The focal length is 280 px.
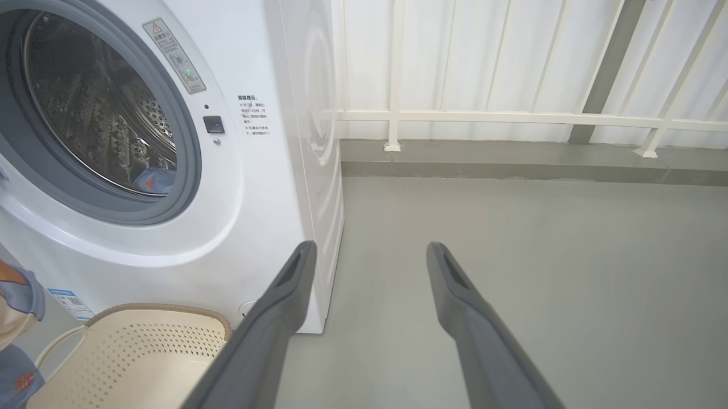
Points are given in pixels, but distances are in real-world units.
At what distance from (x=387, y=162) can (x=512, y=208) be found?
518mm

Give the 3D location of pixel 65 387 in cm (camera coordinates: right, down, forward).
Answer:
(-49.8, 27.1, 44.5)

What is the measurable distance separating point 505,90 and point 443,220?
670 millimetres

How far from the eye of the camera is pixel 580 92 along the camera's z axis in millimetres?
1168

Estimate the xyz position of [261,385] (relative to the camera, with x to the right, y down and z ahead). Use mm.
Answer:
(-21, 33, 58)

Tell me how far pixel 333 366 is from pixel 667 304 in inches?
32.41

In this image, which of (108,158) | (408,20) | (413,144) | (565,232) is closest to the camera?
(108,158)

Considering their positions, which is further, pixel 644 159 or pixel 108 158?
pixel 644 159

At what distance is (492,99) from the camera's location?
1127mm

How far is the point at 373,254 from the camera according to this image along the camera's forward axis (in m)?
0.825

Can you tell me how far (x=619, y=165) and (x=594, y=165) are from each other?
0.110 meters

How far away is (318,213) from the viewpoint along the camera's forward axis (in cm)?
51.8

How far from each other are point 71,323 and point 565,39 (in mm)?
1825

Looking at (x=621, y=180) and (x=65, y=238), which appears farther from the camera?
(x=621, y=180)

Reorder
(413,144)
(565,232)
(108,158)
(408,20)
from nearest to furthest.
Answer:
(108,158)
(565,232)
(408,20)
(413,144)

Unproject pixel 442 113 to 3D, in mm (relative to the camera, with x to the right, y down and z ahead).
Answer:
(343, -486, 1194)

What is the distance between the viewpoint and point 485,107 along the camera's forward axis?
1.161 meters

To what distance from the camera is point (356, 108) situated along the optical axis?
1.263m

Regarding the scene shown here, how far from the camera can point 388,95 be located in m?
1.216

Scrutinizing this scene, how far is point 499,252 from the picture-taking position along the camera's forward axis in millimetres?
817

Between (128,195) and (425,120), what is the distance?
3.547 feet

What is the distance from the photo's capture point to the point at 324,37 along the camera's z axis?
1.684 feet

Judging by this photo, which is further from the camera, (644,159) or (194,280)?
(644,159)
